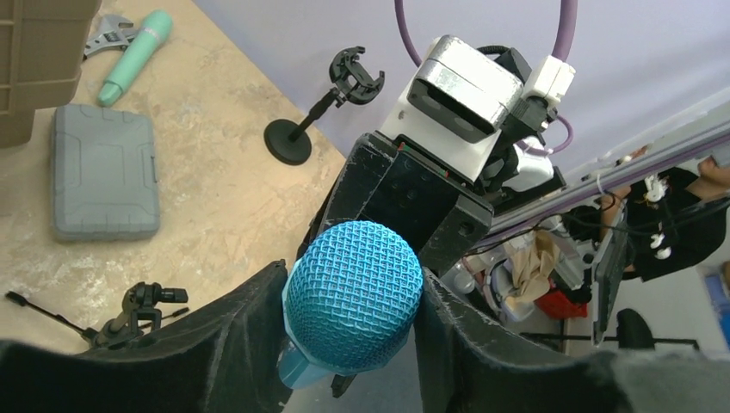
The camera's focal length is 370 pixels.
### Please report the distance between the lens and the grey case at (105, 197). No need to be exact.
50 cm.

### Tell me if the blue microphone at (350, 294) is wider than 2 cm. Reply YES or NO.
YES.

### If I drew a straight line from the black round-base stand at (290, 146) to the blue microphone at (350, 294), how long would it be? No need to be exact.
72 cm.

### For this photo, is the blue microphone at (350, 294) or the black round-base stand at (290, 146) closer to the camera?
The blue microphone.

